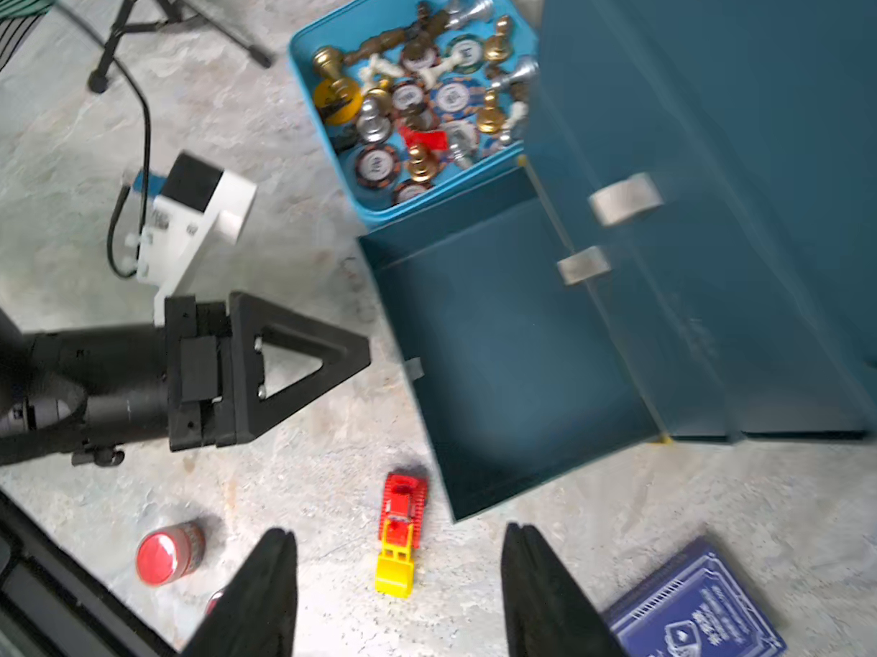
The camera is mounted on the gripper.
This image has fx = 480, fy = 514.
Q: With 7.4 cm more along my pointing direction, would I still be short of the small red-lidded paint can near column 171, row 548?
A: yes
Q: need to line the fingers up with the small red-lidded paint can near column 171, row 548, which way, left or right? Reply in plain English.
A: Left!
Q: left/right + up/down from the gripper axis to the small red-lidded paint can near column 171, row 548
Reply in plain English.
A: It's 15.0 cm left and 21.2 cm down.
